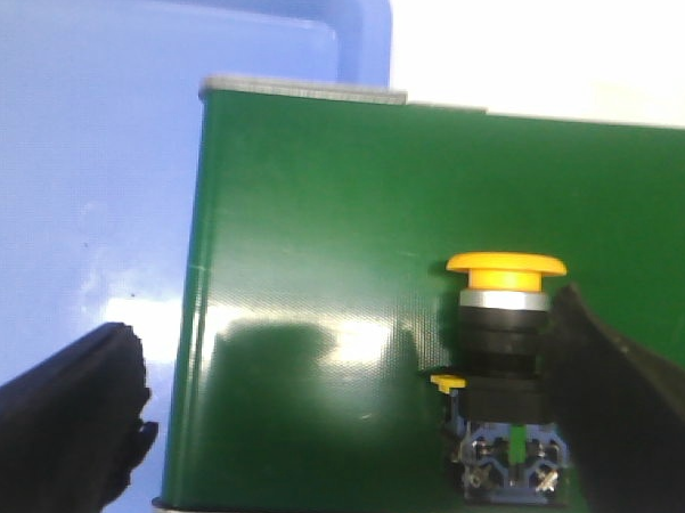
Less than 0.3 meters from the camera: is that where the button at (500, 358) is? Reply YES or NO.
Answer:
YES
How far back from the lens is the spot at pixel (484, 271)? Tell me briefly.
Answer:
I'd estimate 0.195 meters.
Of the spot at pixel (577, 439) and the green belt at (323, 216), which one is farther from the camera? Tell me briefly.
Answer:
The green belt at (323, 216) is the farther one.
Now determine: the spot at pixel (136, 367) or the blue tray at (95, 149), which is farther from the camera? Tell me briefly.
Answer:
The blue tray at (95, 149), it's more distant.
